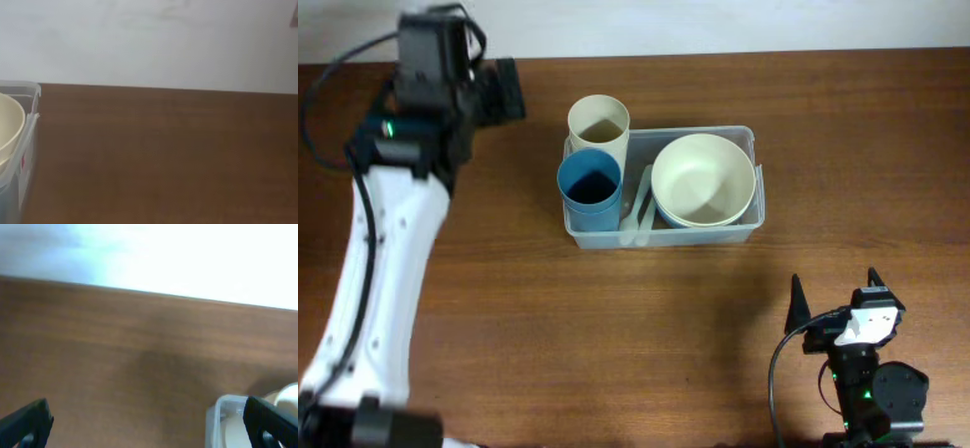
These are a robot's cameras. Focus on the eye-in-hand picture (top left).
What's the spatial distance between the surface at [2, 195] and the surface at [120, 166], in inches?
roughly 7.8 in
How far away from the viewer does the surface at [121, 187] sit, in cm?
It's about 36.7 cm away.
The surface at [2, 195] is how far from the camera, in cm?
That's 21.6 cm.
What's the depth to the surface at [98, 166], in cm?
Its depth is about 39.4 cm.
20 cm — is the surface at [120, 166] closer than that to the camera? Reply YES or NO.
NO
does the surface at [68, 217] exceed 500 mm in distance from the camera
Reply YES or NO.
NO
